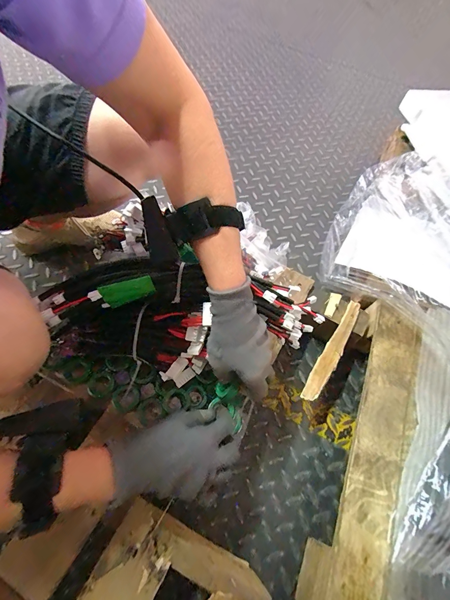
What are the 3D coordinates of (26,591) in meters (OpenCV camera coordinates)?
(-0.223, 0.327, 0.331)

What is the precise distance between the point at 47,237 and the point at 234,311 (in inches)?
20.75

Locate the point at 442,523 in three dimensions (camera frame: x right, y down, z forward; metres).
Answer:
(0.245, 0.252, 0.332)

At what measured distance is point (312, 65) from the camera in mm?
1162

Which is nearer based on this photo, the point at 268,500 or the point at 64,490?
the point at 64,490

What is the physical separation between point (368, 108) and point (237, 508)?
1282 mm

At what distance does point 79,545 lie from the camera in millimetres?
385

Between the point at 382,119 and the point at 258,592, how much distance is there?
4.288 feet

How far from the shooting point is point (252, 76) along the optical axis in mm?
1122

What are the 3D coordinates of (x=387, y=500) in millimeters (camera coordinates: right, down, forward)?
(219, 272, 398)

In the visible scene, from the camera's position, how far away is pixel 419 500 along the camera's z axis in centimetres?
36.9

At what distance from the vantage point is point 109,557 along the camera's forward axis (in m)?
0.35

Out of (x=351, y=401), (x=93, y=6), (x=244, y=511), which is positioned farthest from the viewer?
(x=351, y=401)

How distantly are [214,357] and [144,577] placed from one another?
0.867 ft

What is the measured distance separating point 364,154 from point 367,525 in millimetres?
967

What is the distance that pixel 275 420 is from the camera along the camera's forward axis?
53.8 cm

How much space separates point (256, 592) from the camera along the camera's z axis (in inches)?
13.83

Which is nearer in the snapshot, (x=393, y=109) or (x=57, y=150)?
(x=57, y=150)

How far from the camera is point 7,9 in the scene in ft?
0.61

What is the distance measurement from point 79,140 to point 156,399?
347mm

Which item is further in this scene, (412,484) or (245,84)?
(245,84)

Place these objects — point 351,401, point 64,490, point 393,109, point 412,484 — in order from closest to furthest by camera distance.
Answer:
point 64,490 < point 412,484 < point 351,401 < point 393,109

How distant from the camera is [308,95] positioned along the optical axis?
3.481 feet
